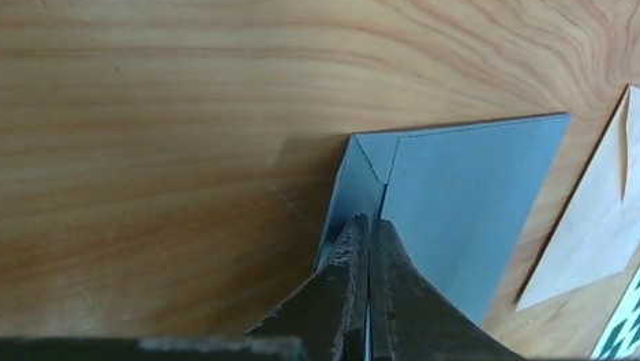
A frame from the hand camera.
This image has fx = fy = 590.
The spot at pixel <504, 27> is at a depth of 15.1 cm.
Comparing the spot at pixel <403, 41> and the spot at pixel <339, 270>, the more distant object is the spot at pixel <403, 41>.
As far as I can tell, the spot at pixel <268, 128> is 11.6 cm from the camera.
Relative to the camera, the spot at pixel <355, 170> sits at a depth of 13.8 cm.
The camera sees the spot at pixel <257, 128> at a depth of 11.4 cm.
Seen from the camera, the spot at pixel <392, 318> lies at a depth of 8.6 cm.
